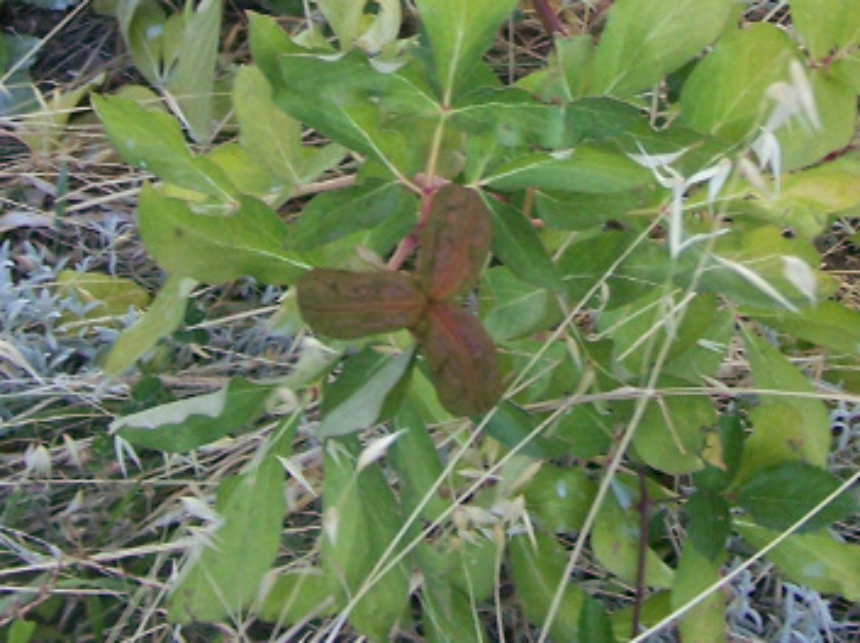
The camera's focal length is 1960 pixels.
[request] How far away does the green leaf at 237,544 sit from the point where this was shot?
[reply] About 58.9 cm from the camera.
